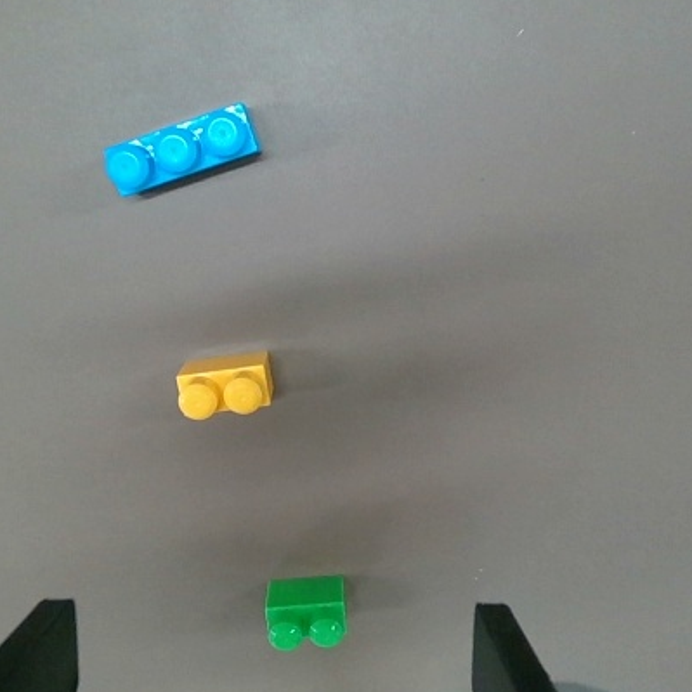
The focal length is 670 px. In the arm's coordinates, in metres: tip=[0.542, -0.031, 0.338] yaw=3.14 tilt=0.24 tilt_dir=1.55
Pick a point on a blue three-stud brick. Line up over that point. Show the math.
Blue three-stud brick: at (214, 139)
Spot straight below the gripper: (307, 297)
Offset right in the image ≈ -0.053 m
Offset up in the image ≈ 0.112 m
Image right, in the arm's axes = (cos(yaw), sin(yaw)) = (cos(3.14), sin(3.14)) = (-1.000, 0.002)
Image up, in the arm's axes = (-sin(yaw), cos(yaw)) = (-0.002, -1.000)
Move = offset right * image right + offset up * image up = -0.053 * (-1.000, 0.002) + 0.112 * (-0.002, -1.000) = (0.053, -0.112) m
New position = tip + move = (0.542, -0.031) + (0.053, -0.112) = (0.595, -0.143) m
Distance to move = sqrt(0.053^2 + (-0.112)^2) = 0.124 m
Already lined up (within 0.02 m)? 0.124 >= 0.02, so no
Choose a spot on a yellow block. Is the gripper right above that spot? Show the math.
Yellow block: at (224, 382)
Spot straight below the gripper: (307, 297)
Offset right in the image ≈ -0.059 m
Offset up in the image ≈ -0.050 m
Image right, in the arm's axes = (cos(yaw), sin(yaw)) = (cos(3.14), sin(3.14)) = (-1.000, 0.002)
Image up, in the arm's axes = (-sin(yaw), cos(yaw)) = (-0.002, -1.000)
Move = offset right * image right + offset up * image up = -0.059 * (-1.000, 0.002) + (-0.050) * (-0.002, -1.000) = (0.059, 0.050) m
New position = tip + move = (0.542, -0.031) + (0.059, 0.050) = (0.601, 0.019) m
Distance to move = sqrt(0.059^2 + 0.050^2) = 0.077 m
Lined up (within 0.02 m)? 0.077 >= 0.02, so no
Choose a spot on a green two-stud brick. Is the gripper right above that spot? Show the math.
Green two-stud brick: at (306, 607)
Spot straight below the gripper: (307, 297)
Offset right in the image ≈ -0.008 m
Offset up in the image ≈ -0.241 m
Image right, in the arm's axes = (cos(yaw), sin(yaw)) = (cos(3.14), sin(3.14)) = (-1.000, 0.002)
Image up, in the arm's axes = (-sin(yaw), cos(yaw)) = (-0.002, -1.000)
Move = offset right * image right + offset up * image up = -0.008 * (-1.000, 0.002) + (-0.241) * (-0.002, -1.000) = (0.008, 0.241) m
New position = tip + move = (0.542, -0.031) + (0.008, 0.241) = (0.550, 0.210) m
Distance to move = sqrt(0.008^2 + 0.241^2) = 0.241 m
Lined up (within 0.02 m)? 0.241 >= 0.02, so no
